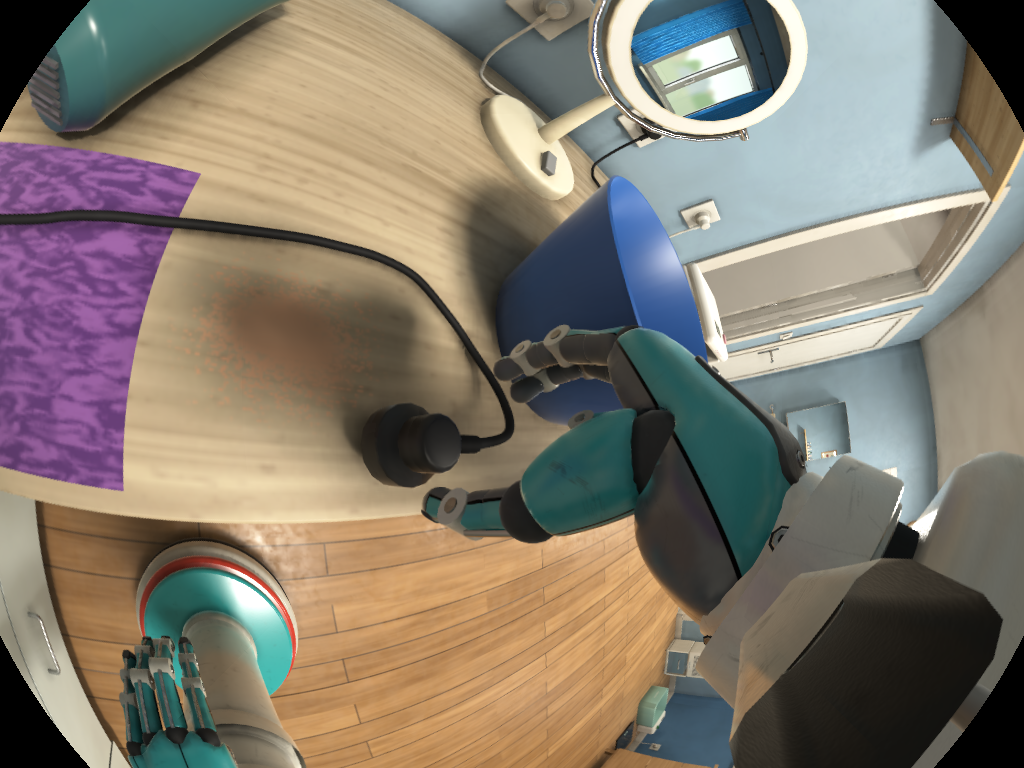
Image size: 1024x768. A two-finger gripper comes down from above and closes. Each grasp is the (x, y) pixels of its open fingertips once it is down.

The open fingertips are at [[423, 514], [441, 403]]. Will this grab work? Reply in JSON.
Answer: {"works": false, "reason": "slips"}

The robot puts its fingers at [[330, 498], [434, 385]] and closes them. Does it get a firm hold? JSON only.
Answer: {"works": true}

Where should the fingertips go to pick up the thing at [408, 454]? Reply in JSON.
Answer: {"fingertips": [[388, 381], [402, 510]]}

